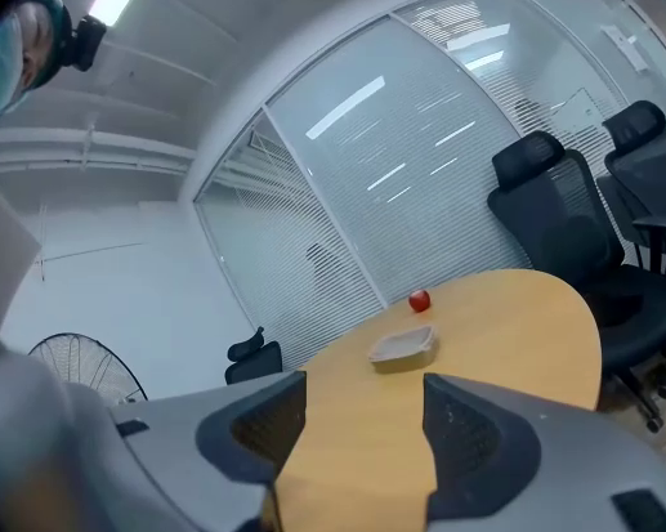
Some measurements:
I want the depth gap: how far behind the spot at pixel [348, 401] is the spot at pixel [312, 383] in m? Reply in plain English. Around 0.23 meters deeper.
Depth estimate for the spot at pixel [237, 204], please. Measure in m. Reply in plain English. I'd say 1.50 meters.
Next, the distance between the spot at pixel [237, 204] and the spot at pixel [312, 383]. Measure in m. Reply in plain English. I get 1.44 meters.
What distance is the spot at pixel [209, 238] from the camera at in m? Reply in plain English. About 1.70 meters from the camera.
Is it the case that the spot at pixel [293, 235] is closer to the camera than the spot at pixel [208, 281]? yep
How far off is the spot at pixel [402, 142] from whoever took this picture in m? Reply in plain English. Around 0.93 meters.
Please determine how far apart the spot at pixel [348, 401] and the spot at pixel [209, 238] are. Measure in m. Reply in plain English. Close to 1.85 meters.
